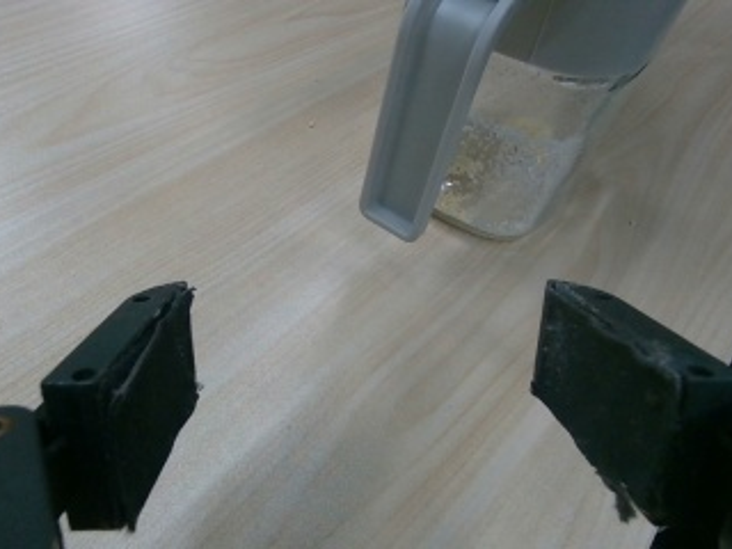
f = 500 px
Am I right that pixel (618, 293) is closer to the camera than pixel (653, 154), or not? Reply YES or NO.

YES

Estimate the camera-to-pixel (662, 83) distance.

28.9 centimetres

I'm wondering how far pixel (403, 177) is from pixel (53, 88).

17.8 centimetres

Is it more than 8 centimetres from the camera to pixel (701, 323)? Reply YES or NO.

YES

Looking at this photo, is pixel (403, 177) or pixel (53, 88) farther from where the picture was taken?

pixel (53, 88)

